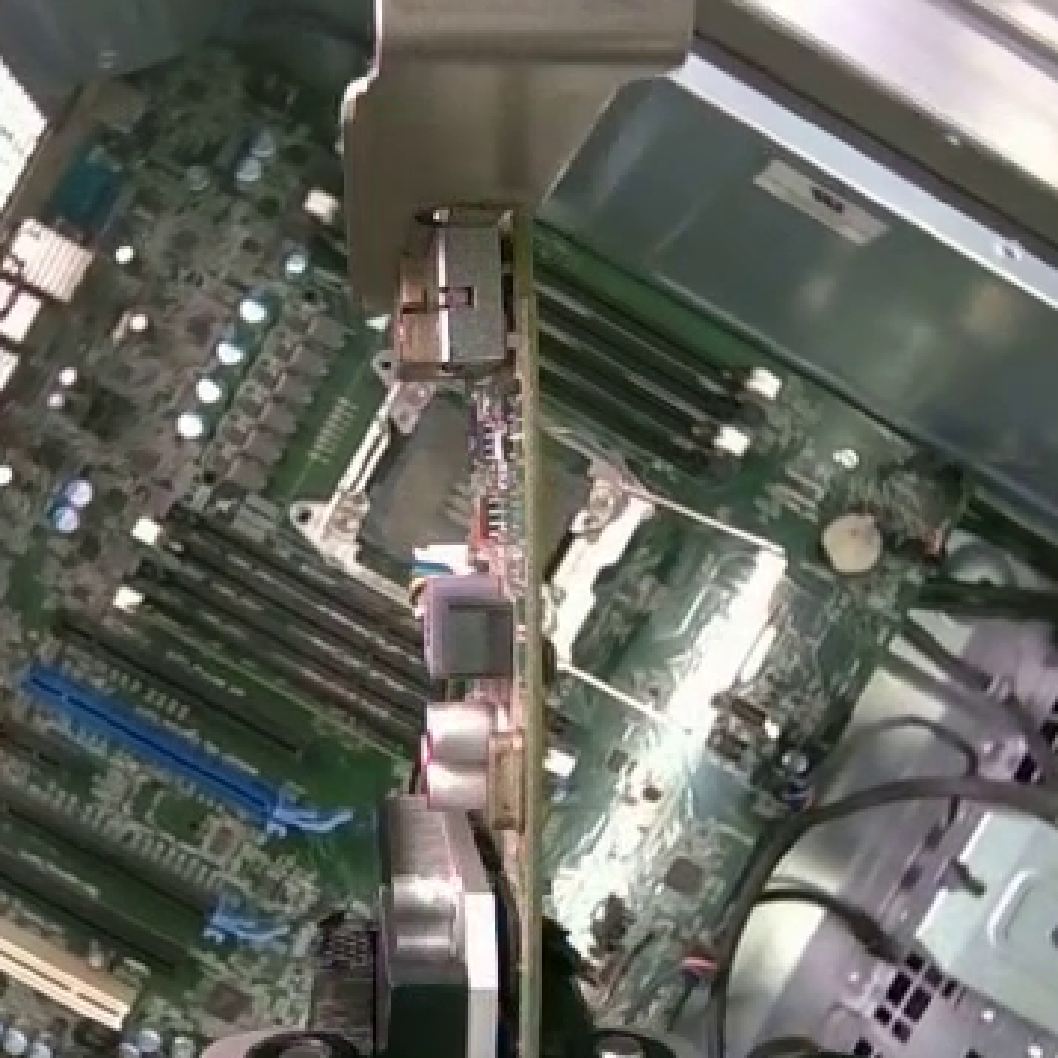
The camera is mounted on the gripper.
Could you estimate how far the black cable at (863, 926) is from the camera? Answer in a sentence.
The black cable at (863, 926) sits 40.2 cm from the camera.

